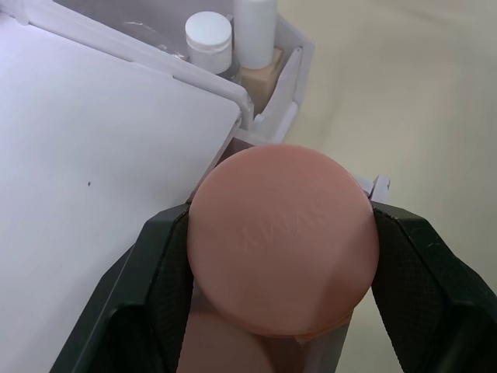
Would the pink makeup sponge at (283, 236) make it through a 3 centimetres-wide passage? Nope.
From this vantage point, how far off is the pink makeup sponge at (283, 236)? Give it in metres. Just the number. 0.080
